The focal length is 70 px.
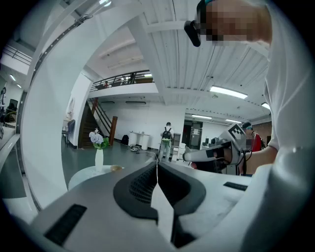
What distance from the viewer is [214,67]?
4.079ft

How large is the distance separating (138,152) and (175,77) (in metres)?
3.008

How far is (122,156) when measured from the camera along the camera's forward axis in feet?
6.993

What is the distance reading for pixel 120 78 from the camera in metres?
3.593

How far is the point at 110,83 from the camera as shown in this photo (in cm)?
367.3

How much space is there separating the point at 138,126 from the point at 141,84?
2149 millimetres

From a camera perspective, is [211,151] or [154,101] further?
[154,101]

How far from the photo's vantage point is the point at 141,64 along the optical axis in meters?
4.880

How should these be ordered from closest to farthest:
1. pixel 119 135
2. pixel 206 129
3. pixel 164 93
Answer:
pixel 164 93 < pixel 119 135 < pixel 206 129

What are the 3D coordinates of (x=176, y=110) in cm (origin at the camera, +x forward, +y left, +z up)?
(368.2, -98.7, 81.3)

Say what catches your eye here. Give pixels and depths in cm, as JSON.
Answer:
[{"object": "vase", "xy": [99, 158], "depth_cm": 53.6}]

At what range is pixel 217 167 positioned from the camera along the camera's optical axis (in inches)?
6.21

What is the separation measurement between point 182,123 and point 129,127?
285.7cm

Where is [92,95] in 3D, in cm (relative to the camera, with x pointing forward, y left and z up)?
(369.7, 416.6, 201.2)

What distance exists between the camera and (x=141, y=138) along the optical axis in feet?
12.835

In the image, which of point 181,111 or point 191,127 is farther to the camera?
point 191,127

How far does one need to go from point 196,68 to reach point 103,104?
5960 mm

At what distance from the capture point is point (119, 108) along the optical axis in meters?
4.402
